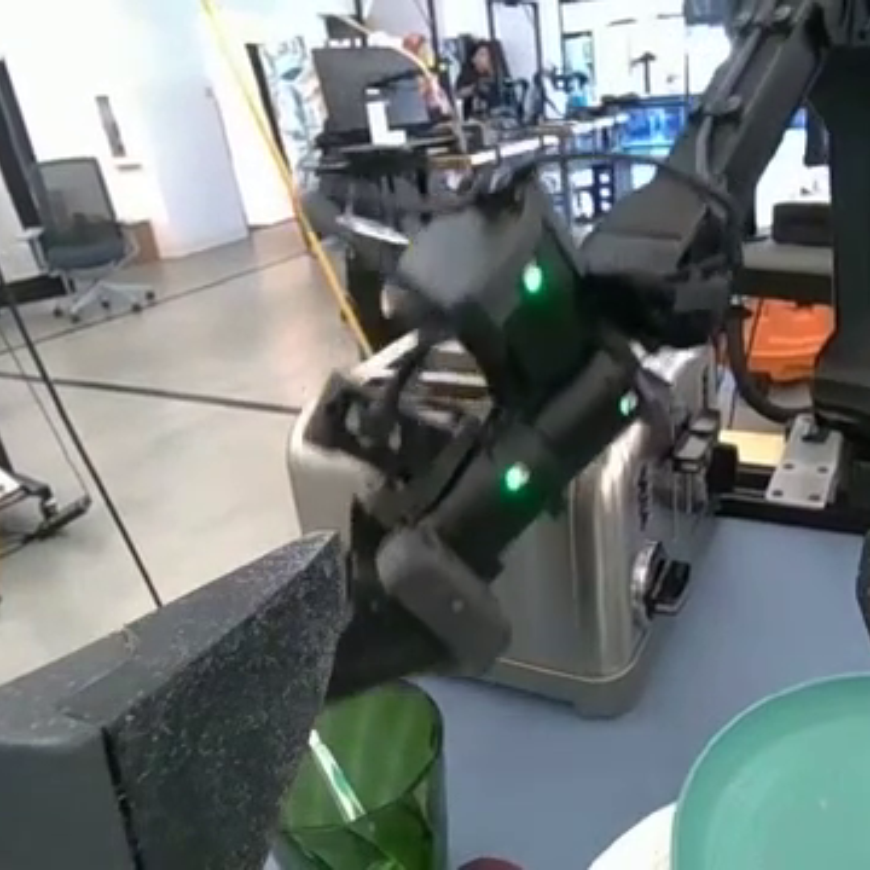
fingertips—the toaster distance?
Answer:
35.8 cm
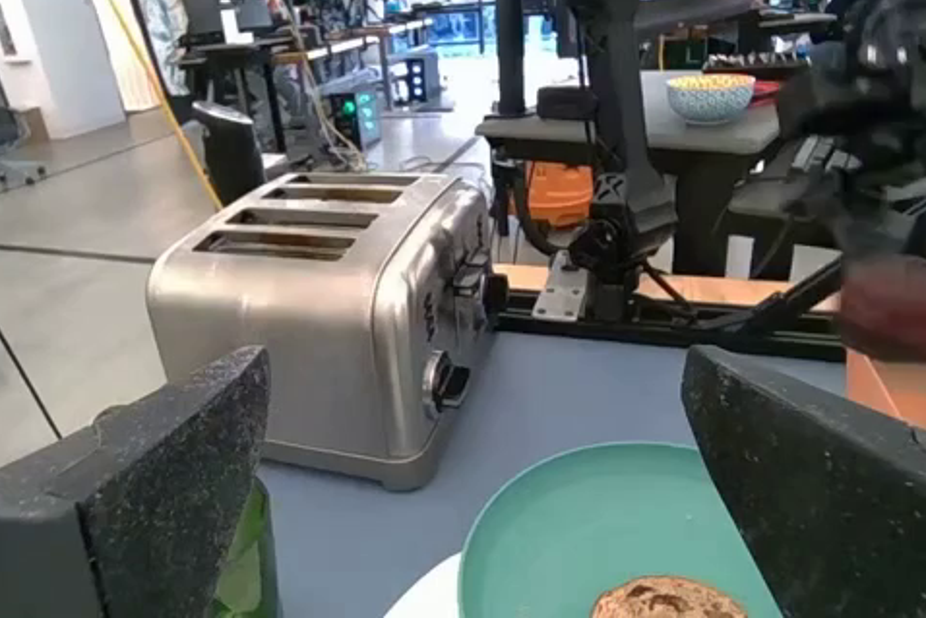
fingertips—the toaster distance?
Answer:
36.9 cm
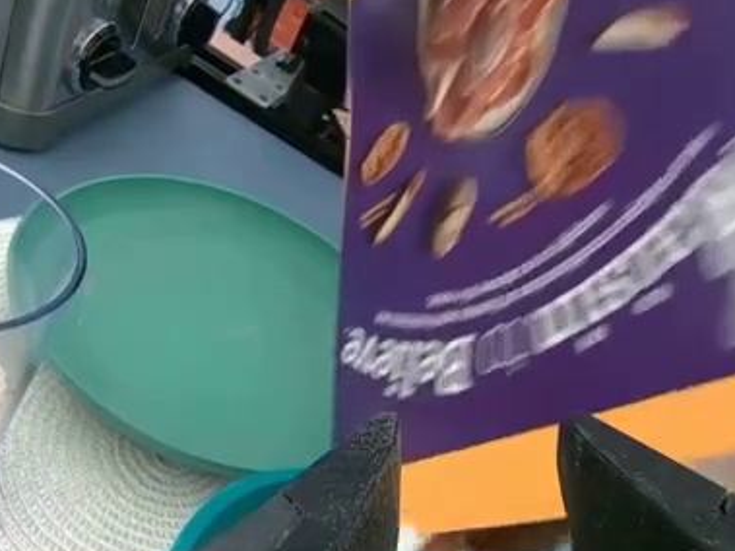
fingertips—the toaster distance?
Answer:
44.1 cm
